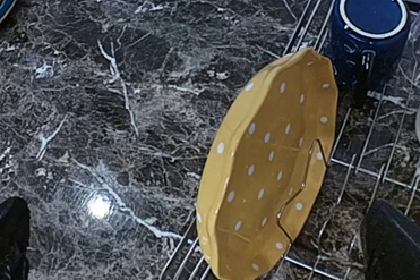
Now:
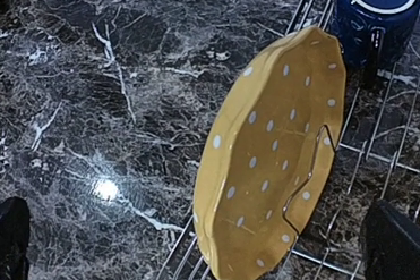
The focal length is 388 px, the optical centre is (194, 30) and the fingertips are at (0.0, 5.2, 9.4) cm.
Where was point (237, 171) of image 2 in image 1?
[237, 178]
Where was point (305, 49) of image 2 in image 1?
[300, 69]
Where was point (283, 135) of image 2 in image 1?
[279, 148]
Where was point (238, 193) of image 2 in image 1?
[237, 198]
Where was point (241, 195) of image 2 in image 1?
[240, 201]
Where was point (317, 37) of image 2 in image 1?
[312, 59]
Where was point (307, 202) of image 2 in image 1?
[300, 212]
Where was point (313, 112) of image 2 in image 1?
[306, 128]
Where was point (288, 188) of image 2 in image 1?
[282, 198]
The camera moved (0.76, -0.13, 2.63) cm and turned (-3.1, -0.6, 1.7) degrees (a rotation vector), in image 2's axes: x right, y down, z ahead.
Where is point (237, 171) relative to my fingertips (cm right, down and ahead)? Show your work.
Same point in image 1: (237, 178)
Lens distortion: too large to triangulate
Depth ≈ 21.3 cm
Right of the camera ≈ 2.5 cm
Down from the camera ≈ 8.1 cm
Offset = (right, down, depth) - fingertips = (2.5, 8.1, 21.3) - (0.0, 5.2, 9.4) = (2.5, 2.9, 11.9) cm
Between the fingers? no
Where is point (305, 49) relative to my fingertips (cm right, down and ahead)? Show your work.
Same point in image 1: (300, 69)
Lens distortion: small
With the camera's turn undone = (300, 69) rotated by (3.1, 0.6, -1.7) degrees = (305, 45)
Shift in y = 45 - 49 = -4 px, too small to triangulate
Depth ≈ 25.3 cm
Right of the camera ≈ 7.4 cm
Down from the camera ≈ 1.3 cm
Offset = (right, down, depth) - fingertips = (7.4, 1.3, 25.3) - (0.0, 5.2, 9.4) = (7.4, -3.9, 15.9) cm
Between the fingers? no
